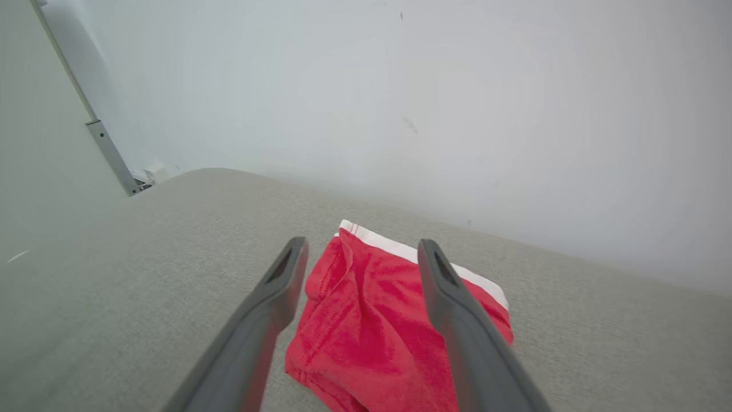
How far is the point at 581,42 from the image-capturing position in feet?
1.056

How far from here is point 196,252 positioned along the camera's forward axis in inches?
13.05

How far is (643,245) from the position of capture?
0.399 meters

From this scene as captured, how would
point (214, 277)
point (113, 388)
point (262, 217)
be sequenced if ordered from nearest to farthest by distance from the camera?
1. point (113, 388)
2. point (214, 277)
3. point (262, 217)

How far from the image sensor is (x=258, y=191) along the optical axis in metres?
0.448

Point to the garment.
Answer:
(366, 320)

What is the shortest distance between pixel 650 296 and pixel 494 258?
15.2 centimetres

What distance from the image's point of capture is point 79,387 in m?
0.217

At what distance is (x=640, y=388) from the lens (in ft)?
0.646

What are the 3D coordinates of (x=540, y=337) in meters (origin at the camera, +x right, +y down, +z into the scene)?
(0.148, 0.111, 0.233)

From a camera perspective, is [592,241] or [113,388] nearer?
[113,388]

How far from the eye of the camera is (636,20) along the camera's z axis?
0.289m

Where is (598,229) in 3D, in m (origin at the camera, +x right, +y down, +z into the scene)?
(0.359, 0.037, 0.422)

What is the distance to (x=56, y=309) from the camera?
0.280m

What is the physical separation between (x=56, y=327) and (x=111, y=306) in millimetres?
55

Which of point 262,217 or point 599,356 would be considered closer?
point 599,356

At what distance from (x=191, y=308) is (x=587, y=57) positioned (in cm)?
51.8

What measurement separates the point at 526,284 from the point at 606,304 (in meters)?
0.073
